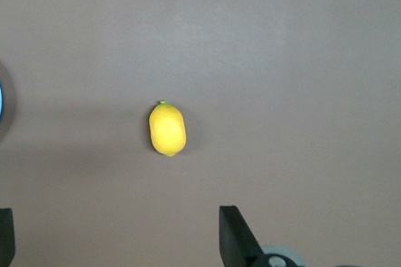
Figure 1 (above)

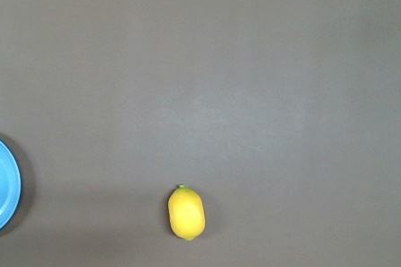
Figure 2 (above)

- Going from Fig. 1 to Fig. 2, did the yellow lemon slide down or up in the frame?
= down
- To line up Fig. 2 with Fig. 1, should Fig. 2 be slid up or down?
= up
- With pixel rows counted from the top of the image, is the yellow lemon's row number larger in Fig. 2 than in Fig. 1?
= yes
